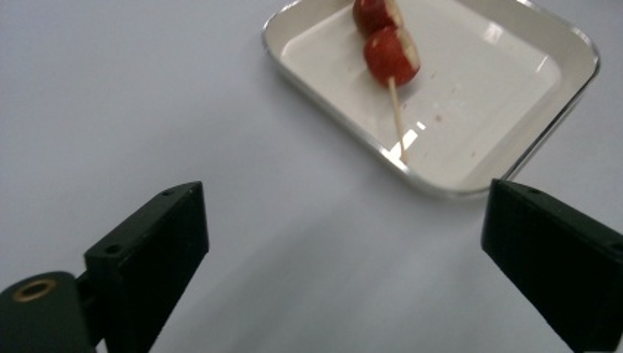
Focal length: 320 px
the surface at (x=481, y=25) distance from lens ... 21 cm.
range to the surface at (x=107, y=111) ... 17 cm.
more distant: the surface at (x=251, y=165) or the surface at (x=501, y=214) ... The surface at (x=251, y=165).
viewer distance to the surface at (x=209, y=219) ... 15 cm.
sensor-to-surface at (x=440, y=303) distance ... 13 cm.
